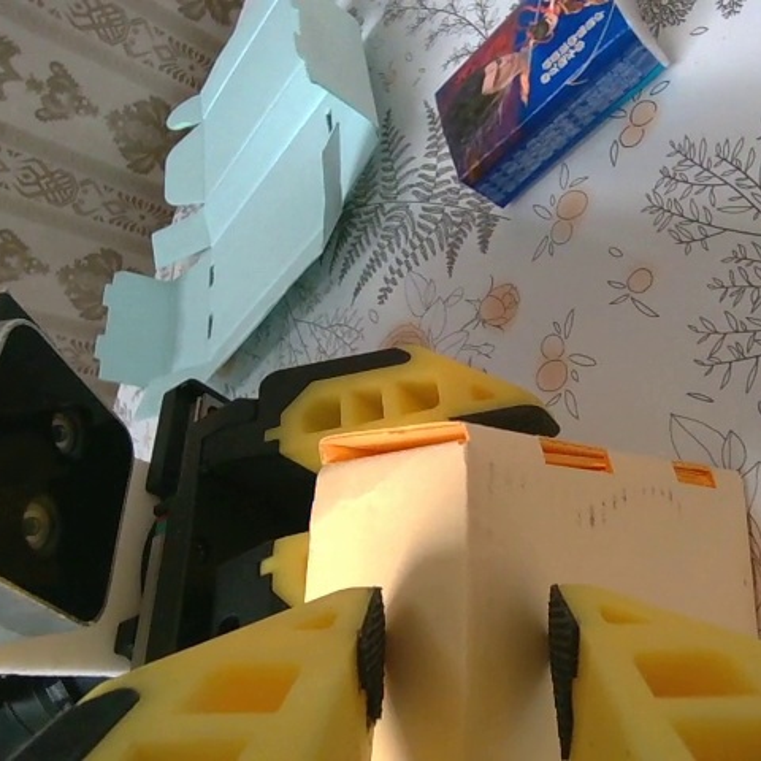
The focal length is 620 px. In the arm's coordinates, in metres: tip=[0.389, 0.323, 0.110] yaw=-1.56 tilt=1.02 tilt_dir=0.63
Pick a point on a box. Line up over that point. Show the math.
Box: pixel (563, 59)
Spot straight below the gripper: (722, 599)
Offset right in the image ≈ -0.011 m
Offset up in the image ≈ 0.162 m
Image right, in the arm's axes = (cos(yaw), sin(yaw)) = (cos(-1.56), sin(-1.56)) = (0.011, -1.000)
Image up, in the arm's axes = (-sin(yaw), cos(yaw)) = (1.000, 0.011)
Move = offset right · image right + offset up · image up = -0.011 · (0.011, -1.000) + 0.162 · (1.000, 0.011) = (0.162, 0.013) m
Target = tip + move = (0.389, 0.323) + (0.162, 0.013) = (0.551, 0.336) m
Distance to move = √(0.162² + 0.013²) = 0.163 m
Lined up to begin with (within 0.02 m)? 0.163 ≥ 0.02, so no
